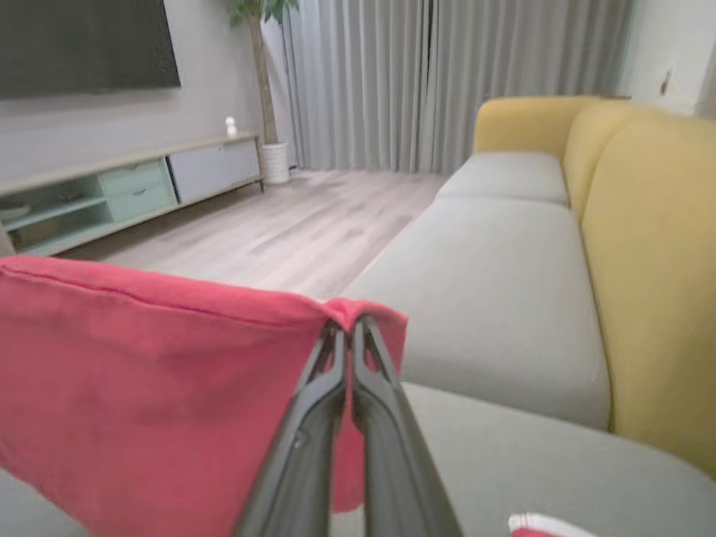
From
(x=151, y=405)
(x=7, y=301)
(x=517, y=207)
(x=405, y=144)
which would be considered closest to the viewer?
(x=151, y=405)

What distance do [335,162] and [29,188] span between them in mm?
2821

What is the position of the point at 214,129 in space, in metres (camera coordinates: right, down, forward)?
(-1.196, -1.157, 3.105)

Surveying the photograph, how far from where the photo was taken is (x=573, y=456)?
0.441m

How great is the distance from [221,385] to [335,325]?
0.057 m

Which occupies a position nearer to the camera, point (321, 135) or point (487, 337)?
point (487, 337)

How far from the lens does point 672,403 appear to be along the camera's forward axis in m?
0.495

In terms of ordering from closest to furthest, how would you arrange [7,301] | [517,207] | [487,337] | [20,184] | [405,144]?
[7,301]
[487,337]
[517,207]
[20,184]
[405,144]

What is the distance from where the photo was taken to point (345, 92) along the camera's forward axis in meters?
3.748

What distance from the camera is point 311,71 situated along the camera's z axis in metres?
3.806

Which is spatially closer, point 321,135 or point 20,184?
point 20,184

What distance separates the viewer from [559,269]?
0.929 metres

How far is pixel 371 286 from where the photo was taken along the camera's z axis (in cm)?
89.6

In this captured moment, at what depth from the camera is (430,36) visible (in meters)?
3.292

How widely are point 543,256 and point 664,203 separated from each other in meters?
0.359

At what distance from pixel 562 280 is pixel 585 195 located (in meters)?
0.741

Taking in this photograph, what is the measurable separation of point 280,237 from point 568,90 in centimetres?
258.3

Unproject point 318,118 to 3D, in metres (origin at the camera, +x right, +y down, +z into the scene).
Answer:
(-0.412, -1.569, 3.961)

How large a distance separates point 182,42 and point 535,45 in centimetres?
268.7

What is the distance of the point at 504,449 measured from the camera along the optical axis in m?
0.448

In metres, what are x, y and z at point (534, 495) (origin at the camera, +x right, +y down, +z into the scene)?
(0.196, 0.251, 0.388)

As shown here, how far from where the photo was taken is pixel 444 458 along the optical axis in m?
0.430

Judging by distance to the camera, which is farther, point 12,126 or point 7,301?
point 12,126
